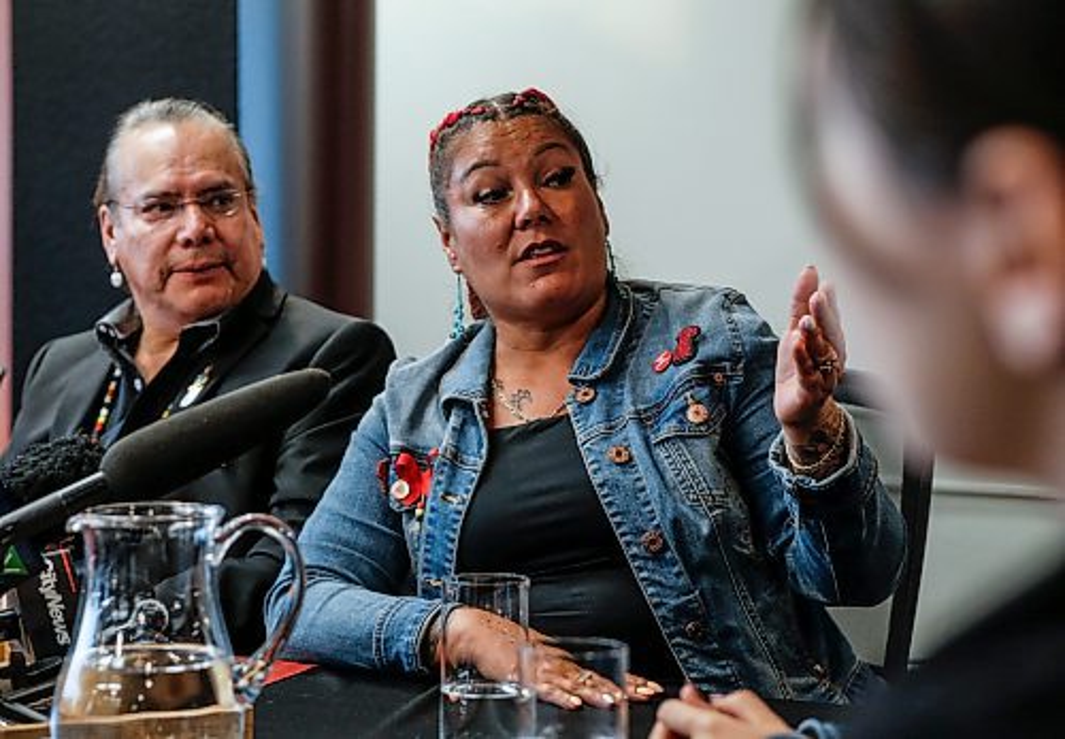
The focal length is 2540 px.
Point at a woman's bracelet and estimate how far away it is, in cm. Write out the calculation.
Pixel: (825, 448)
Endpoints: (797, 473), (848, 420)
Size in pixels = sqrt((848 - 797)^2 + (473 - 420)^2) = 74 px
Real size ≈ 6.8 cm
Distance = focal length * real size / size in pixels = 2540 * 6.8 / 74 = 233.4 cm
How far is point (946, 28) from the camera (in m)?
1.411
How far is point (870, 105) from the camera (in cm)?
144.2
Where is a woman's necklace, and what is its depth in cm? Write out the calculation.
Pixel: (518, 403)
Endpoints: (493, 390), (559, 414)
Size in pixels = sqrt((559 - 493)^2 + (414 - 390)^2) = 70 px
Real size ≈ 7.4 cm
Distance = focal length * real size / size in pixels = 2540 * 7.4 / 70 = 268.5 cm
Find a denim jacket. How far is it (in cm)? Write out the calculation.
Pixel: (650, 493)
Endpoints: (331, 493), (899, 518)
Size in pixels = sqrt((899 - 331)^2 + (518 - 493)^2) = 569 px
Real size ≈ 57.0 cm
Distance = focal length * real size / size in pixels = 2540 * 57.0 / 569 = 254.4 cm
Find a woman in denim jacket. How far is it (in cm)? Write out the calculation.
Pixel: (599, 456)
Endpoints: (450, 341), (867, 669)
Size in pixels = sqrt((867 - 450)^2 + (669 - 341)^2) = 531 px
Real size ≈ 53.9 cm
Distance = focal length * real size / size in pixels = 2540 * 53.9 / 531 = 257.8 cm
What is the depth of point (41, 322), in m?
3.696
